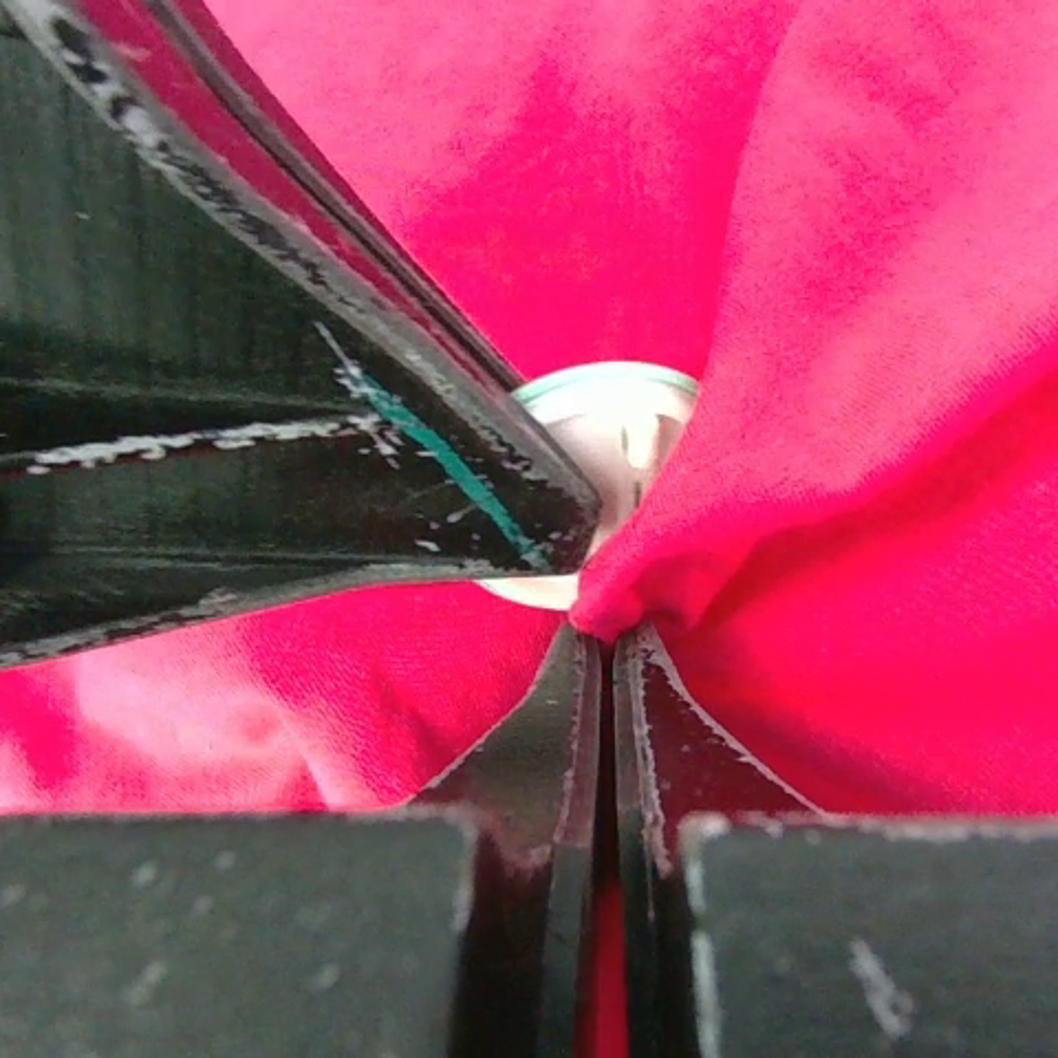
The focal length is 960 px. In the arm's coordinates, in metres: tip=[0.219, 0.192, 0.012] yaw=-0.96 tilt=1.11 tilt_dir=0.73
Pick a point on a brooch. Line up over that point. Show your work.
Brooch: at (607, 411)
Spot straight below the gripper: (611, 639)
Error right in the picture ≈ 0.007 m
Error up in the picture ≈ 0.026 m
Picture right, in the arm's axes = (cos(yaw), sin(yaw)) = (cos(-0.96), sin(-0.96)) = (0.574, -0.819)
Picture up, in the arm's axes = (-sin(yaw), cos(yaw)) = (0.819, 0.574)
Move = error right * picture right + error up * picture up = 0.007 * (0.574, -0.819) + 0.026 * (0.819, 0.574) = (0.025, 0.009) m
New position = tip + move = (0.219, 0.192) + (0.025, 0.009) = (0.244, 0.201) m
Length of the move = sqrt(0.025^2 + 0.009^2) = 0.027 m
Lined up already (within 0.02 m)? 0.027 >= 0.02, so no
